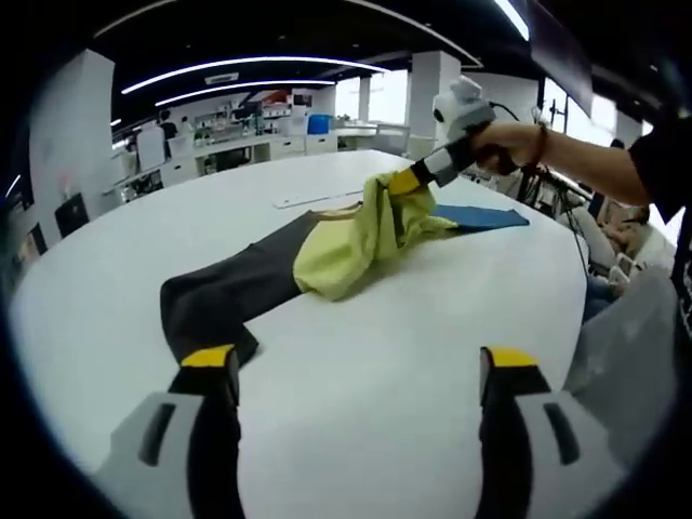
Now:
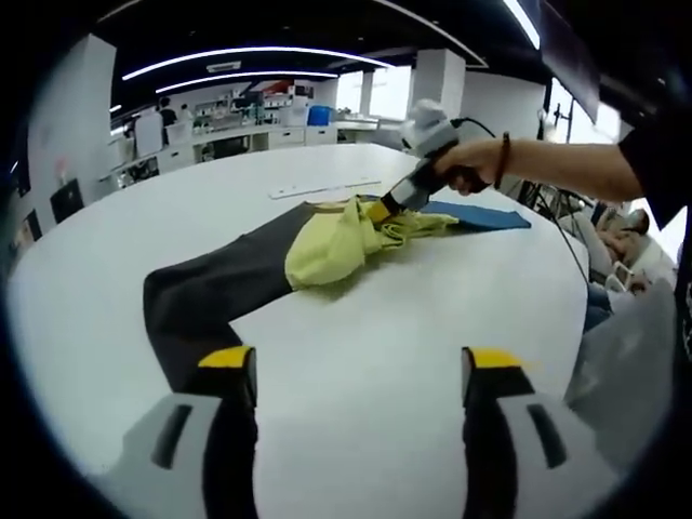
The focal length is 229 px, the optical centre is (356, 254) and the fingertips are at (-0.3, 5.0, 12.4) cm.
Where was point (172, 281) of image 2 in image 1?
[187, 288]
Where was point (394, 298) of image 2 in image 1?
[399, 300]
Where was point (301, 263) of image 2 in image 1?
[308, 267]
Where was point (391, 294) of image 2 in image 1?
[398, 297]
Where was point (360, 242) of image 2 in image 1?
[369, 244]
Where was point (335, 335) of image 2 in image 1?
[344, 335]
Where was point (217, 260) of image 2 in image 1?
[229, 267]
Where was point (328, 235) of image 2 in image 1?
[334, 240]
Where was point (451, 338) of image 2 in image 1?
[458, 338]
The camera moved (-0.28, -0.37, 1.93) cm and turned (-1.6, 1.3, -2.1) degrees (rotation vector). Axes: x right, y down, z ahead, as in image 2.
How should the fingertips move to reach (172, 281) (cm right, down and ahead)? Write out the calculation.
Match in image 1: (187, 288)
Lens distortion: too large to triangulate
Depth ~ 20.5 cm
Right of the camera ~ -21.9 cm
Down from the camera ~ 3.3 cm
Offset = (right, down, depth) - fingertips = (-21.9, 3.3, 20.5) - (-0.3, 5.0, 12.4) = (-21.6, -1.7, 8.1) cm
Would closing now pinch that exact spot? no
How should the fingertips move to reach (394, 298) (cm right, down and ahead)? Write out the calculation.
Match in image 1: (399, 300)
Lens distortion: small
With the camera's turn undone = (399, 300) rotated by (1.6, -1.3, 2.1) degrees = (392, 295)
Shift in y = 295 - 298 = -3 px, too small to triangulate
Depth ~ 25.1 cm
Right of the camera ~ 4.2 cm
Down from the camera ~ 5.0 cm
Offset = (right, down, depth) - fingertips = (4.2, 5.0, 25.1) - (-0.3, 5.0, 12.4) = (4.5, 0.0, 12.7) cm
Would closing now pinch that exact spot? no
